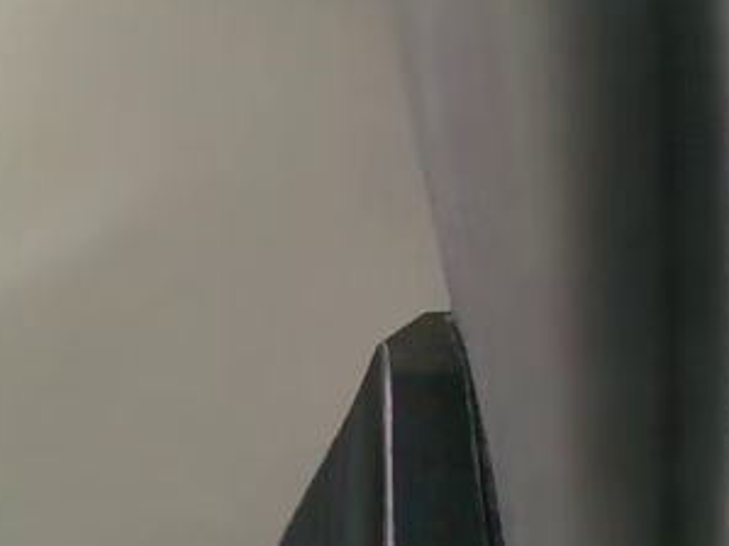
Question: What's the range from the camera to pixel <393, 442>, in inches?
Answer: I'd say 2.7 in.

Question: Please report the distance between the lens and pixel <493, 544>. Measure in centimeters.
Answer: Looks like 6.4 cm.

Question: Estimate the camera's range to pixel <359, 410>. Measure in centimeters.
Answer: It's about 7.3 cm away.

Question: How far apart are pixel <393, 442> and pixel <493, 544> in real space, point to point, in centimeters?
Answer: approx 1.0 cm

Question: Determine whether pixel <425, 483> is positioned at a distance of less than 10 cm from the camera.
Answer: yes

